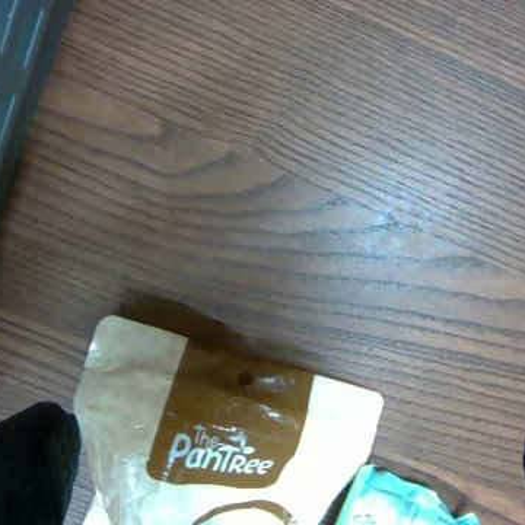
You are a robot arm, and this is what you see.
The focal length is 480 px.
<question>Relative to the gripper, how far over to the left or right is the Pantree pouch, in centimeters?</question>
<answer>left by 3.2</answer>
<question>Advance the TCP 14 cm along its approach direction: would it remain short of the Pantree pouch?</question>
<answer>No</answer>
